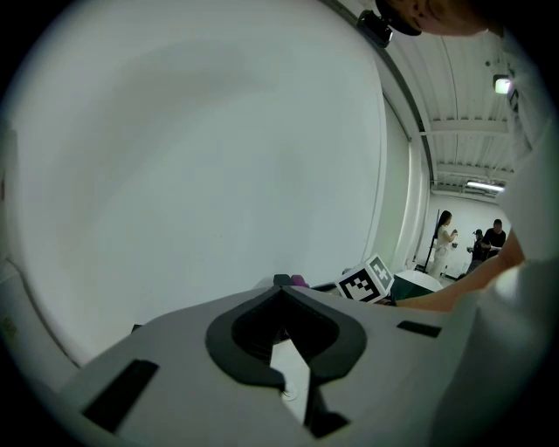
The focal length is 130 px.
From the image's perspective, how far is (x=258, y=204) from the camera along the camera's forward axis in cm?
30.1

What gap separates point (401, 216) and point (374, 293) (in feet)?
6.831

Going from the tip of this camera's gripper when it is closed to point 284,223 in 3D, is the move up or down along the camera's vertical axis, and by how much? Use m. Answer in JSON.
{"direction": "up", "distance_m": 0.054}

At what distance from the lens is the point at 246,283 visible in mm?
323

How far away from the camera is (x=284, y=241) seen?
355 mm

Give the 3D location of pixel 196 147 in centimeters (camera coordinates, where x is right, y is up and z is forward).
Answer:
(-16.6, 15.0, 21.4)

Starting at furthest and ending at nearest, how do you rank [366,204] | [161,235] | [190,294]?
[366,204] → [190,294] → [161,235]

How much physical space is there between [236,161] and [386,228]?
156.8cm

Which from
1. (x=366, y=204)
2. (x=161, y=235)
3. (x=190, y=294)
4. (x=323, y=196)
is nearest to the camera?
(x=161, y=235)

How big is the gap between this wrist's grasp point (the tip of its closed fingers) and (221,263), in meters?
0.227

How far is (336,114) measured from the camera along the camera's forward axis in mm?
368

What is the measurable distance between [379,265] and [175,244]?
1.323ft

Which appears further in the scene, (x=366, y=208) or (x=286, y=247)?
(x=366, y=208)

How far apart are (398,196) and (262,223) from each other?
184.7 cm

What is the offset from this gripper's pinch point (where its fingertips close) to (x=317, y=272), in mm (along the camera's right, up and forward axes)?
(128, -127, 344)

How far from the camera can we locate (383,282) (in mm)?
180

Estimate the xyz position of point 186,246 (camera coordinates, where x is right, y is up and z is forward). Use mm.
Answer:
(-196, -49, 240)

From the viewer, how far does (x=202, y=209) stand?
9.59 inches

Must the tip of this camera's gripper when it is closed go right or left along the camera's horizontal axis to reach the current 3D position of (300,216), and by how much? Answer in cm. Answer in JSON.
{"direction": "right", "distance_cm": 4.7}

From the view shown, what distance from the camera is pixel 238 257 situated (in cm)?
29.9

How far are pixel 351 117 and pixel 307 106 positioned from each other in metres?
0.242

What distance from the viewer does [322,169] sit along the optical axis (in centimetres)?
37.6

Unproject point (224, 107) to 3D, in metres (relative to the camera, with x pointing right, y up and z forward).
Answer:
(-0.119, 0.251, 0.218)

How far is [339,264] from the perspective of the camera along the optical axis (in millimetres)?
520

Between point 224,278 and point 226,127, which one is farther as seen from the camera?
point 224,278

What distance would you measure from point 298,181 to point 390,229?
1.610 meters

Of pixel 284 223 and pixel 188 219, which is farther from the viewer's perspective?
pixel 284 223
